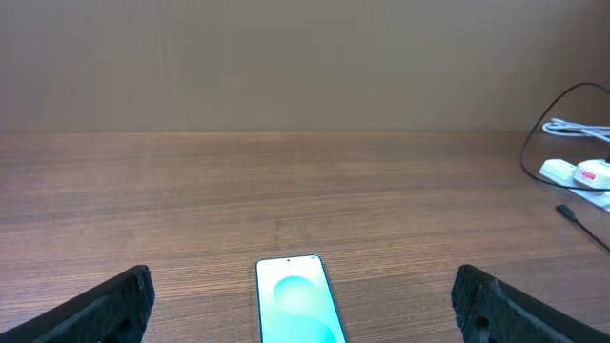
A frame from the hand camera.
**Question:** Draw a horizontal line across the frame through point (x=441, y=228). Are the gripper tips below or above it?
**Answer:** below

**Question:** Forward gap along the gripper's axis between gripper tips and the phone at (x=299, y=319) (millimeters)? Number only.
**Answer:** 111

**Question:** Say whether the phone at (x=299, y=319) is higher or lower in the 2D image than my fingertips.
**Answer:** lower

